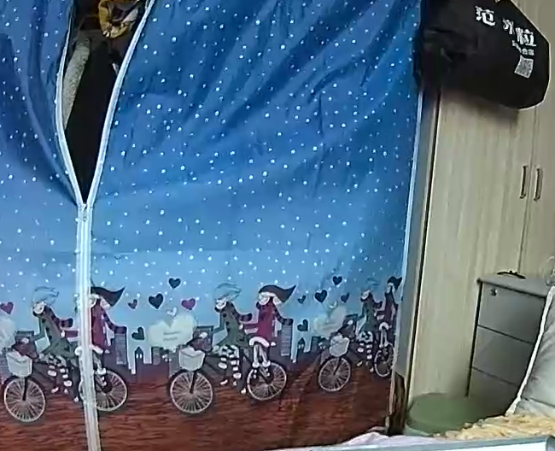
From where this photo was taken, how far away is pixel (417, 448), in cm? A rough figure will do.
60 cm
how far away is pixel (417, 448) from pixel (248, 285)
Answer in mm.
578 mm
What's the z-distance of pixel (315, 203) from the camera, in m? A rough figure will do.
1.15 m
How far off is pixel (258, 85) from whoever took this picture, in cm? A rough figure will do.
113 cm
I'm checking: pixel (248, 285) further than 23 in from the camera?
yes
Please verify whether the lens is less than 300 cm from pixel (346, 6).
yes
